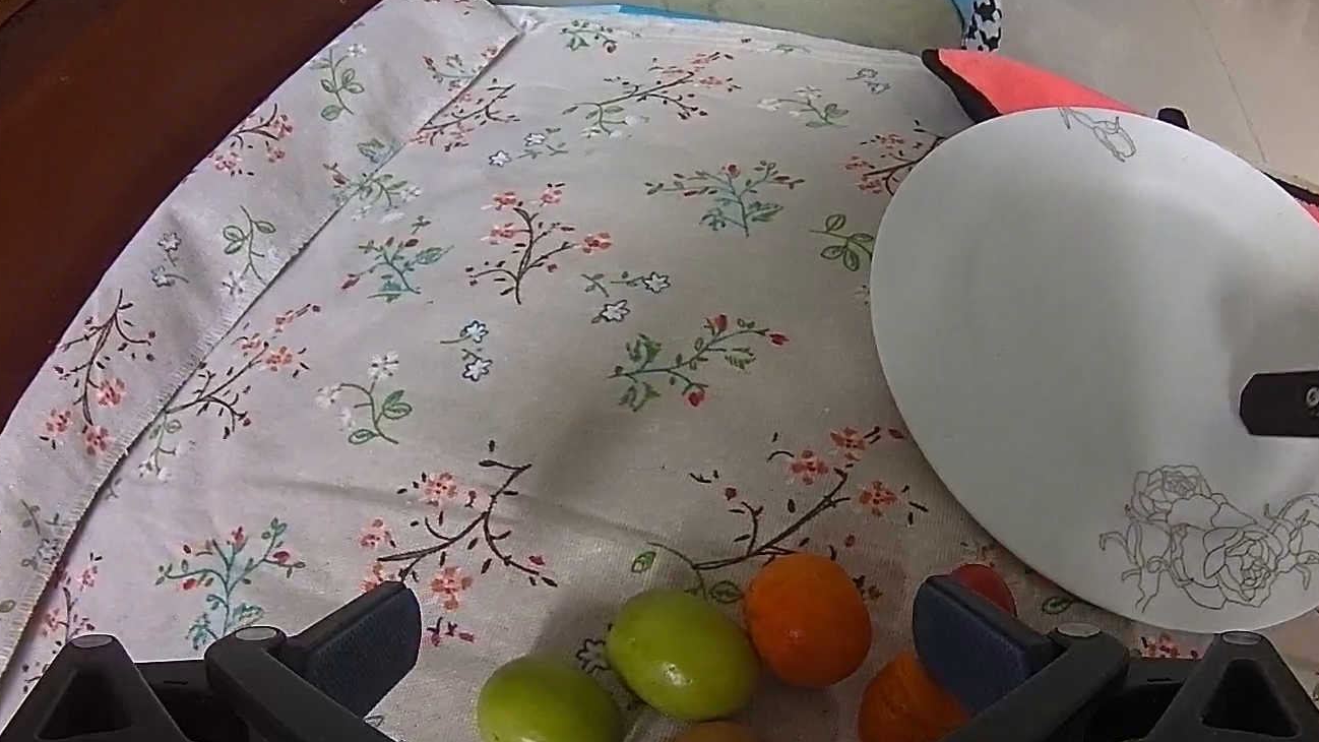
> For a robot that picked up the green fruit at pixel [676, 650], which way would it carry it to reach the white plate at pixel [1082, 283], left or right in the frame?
Right
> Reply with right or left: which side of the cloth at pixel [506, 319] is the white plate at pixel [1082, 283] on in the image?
Right
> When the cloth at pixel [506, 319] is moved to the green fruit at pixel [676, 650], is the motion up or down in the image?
Down
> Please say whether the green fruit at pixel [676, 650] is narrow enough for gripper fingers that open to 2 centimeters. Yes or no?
No
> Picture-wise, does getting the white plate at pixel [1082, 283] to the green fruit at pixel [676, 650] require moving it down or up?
Down
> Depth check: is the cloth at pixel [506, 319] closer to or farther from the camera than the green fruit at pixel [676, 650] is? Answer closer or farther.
Farther
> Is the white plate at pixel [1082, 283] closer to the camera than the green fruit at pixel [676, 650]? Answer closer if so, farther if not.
Farther
